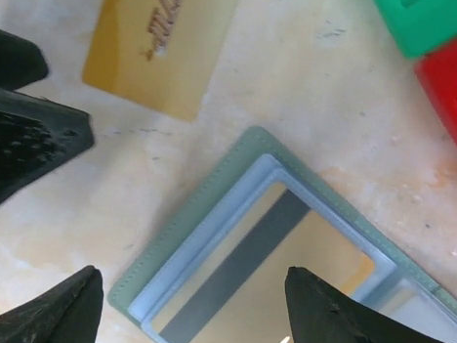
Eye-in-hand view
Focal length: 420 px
Projected onto the approach axis, the distance from the fingertips to the gold credit card at column 165, row 17 comes to 10 centimetres.
In the photo, the gold credit card at column 165, row 17 is found to the left of the gripper.
